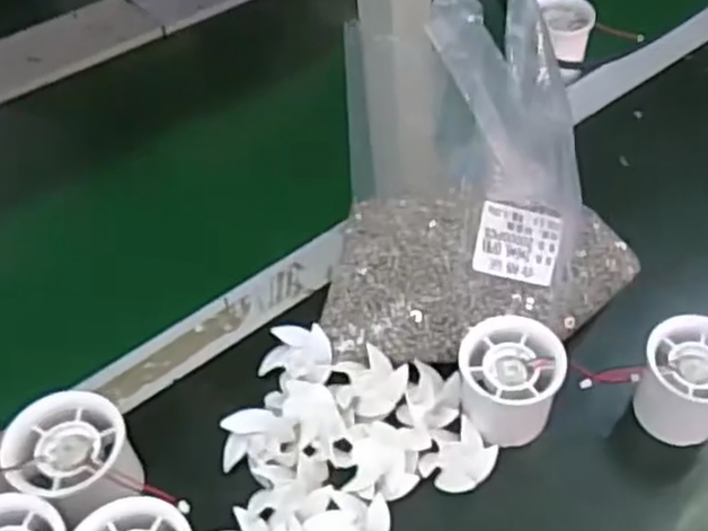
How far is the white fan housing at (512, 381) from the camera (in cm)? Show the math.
Edge pixels: (512, 315), (512, 447)
Actual size ≈ 7.5 cm
Apparent size = 447 − 315 = 132 px
Focal length ≈ 800 px
Distance = focal length × actual size / apparent size = 800 × 7.5 / 132 = 45.5 cm
